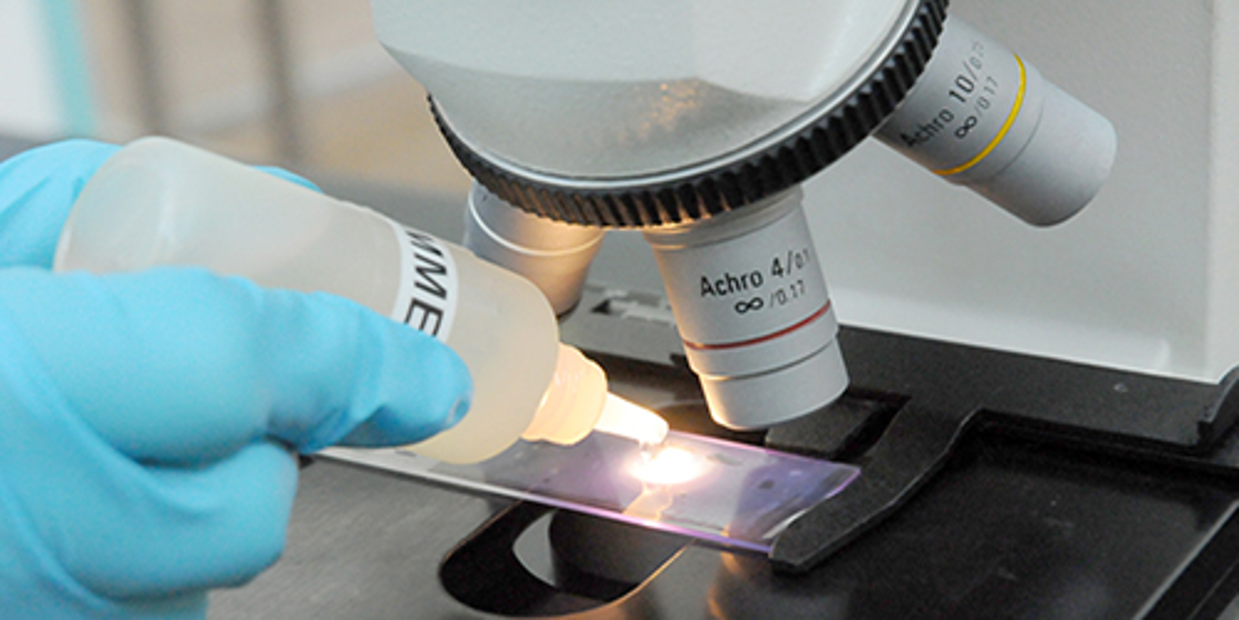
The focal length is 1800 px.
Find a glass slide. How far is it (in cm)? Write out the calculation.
Position in the image: (645, 482)
Endpoints: (323, 452), (843, 487)
Apparent size = sqrt((843 - 323)^2 + (487 - 452)^2) = 521 px
True size: about 8.2 cm
Depth = focal length * true size / apparent size = 1800 * 8.2 / 521 = 28.3 cm
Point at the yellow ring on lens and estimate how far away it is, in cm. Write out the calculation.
Position in the image: (1002, 130)
Endpoints: (950, 174), (1024, 73)
Apparent size = sqrt((1024 - 950)^2 + (174 - 73)^2) = 125 px
True size: about 1.7 cm
Depth = focal length * true size / apparent size = 1800 * 1.7 / 125 = 24.5 cm
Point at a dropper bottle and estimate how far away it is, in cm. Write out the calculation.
Position in the image: (363, 271)
Endpoints: (100, 172), (665, 425)
Apparent size = sqrt((665 - 100)^2 + (425 - 172)^2) = 619 px
True size: about 7.8 cm
Depth = focal length * true size / apparent size = 1800 * 7.8 / 619 = 22.7 cm
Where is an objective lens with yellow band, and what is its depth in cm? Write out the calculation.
Position in the image: (1002, 130)
Endpoints: (920, 80), (1098, 187)
Apparent size = sqrt((1098 - 920)^2 + (187 - 80)^2) = 208 px
True size: about 2.8 cm
Depth = focal length * true size / apparent size = 1800 * 2.8 / 208 = 24.2 cm
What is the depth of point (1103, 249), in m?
0.313
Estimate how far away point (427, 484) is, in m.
0.292
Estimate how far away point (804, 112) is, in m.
0.211
